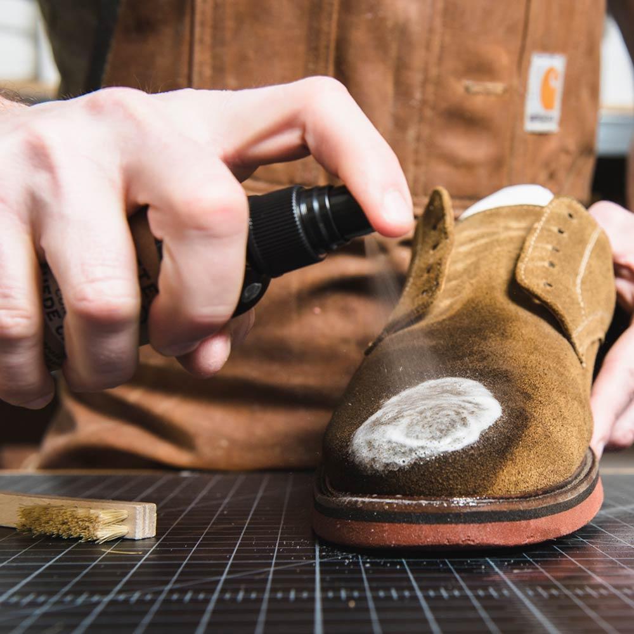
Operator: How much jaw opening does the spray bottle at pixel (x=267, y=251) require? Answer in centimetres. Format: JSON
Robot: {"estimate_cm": 4.0}
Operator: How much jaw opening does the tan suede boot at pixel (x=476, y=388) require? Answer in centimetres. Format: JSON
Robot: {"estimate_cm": 10.1}
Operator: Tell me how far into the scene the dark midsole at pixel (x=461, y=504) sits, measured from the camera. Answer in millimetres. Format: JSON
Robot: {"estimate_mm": 375}
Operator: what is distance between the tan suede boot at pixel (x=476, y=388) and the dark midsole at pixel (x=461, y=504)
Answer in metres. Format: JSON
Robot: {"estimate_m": 0.057}
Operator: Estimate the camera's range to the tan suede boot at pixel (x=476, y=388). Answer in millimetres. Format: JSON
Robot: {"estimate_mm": 415}
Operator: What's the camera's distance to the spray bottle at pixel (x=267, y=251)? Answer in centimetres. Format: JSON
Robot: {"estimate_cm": 40.0}
